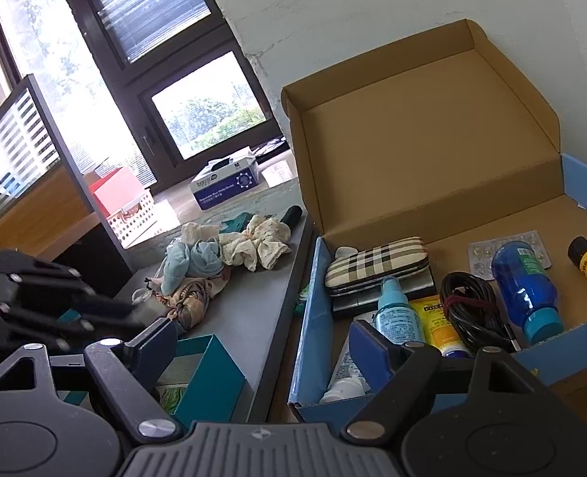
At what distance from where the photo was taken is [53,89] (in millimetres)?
1544

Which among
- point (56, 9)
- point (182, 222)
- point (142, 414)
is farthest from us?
point (56, 9)

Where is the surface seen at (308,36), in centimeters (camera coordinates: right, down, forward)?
(2.9, -32.0, 49.9)

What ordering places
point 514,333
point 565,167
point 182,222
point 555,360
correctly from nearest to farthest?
point 555,360, point 514,333, point 565,167, point 182,222

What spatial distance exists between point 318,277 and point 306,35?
38.8 cm

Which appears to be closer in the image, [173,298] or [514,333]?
[514,333]

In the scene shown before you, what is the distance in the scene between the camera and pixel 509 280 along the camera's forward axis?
240 mm

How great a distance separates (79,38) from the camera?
1399 mm

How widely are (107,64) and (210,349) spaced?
1.702 m

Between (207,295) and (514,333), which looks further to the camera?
(207,295)

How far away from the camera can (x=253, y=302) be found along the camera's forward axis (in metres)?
0.403

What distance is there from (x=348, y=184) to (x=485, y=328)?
26.6 centimetres

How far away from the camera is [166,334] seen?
118mm

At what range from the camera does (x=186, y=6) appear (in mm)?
1284

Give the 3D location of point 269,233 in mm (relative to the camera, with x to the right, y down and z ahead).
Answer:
(-31, -7, 469)

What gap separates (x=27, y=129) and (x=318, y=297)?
72.4 centimetres

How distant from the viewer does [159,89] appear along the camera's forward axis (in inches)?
57.86

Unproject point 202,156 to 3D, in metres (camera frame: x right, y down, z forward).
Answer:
(-0.422, -0.385, 1.600)

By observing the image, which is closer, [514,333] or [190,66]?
[514,333]

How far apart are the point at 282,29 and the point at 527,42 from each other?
41.6 centimetres

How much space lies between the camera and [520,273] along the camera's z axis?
0.765ft

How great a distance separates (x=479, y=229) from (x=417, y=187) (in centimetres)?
9.1

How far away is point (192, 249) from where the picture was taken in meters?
0.466
